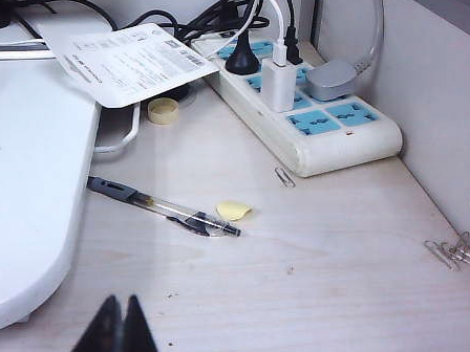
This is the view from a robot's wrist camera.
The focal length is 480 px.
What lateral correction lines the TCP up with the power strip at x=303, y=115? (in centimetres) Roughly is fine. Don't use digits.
Twelve centimetres right
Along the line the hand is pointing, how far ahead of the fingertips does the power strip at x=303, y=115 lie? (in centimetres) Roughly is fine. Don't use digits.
Thirty centimetres
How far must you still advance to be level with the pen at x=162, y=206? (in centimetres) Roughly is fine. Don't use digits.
Twenty-two centimetres
